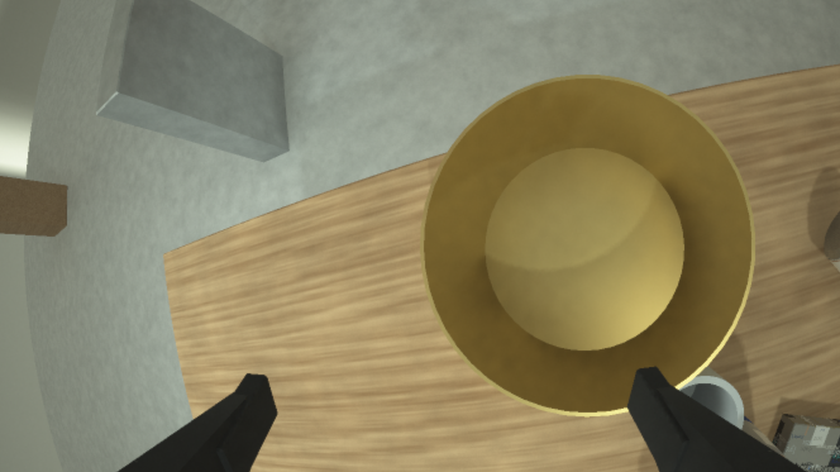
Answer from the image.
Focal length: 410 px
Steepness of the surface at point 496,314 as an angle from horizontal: 81 deg
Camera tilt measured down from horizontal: 68 deg
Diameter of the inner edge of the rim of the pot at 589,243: 148 millimetres
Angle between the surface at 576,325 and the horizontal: 0 deg
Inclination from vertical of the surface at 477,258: 9 deg
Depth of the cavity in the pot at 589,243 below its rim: 94 millimetres
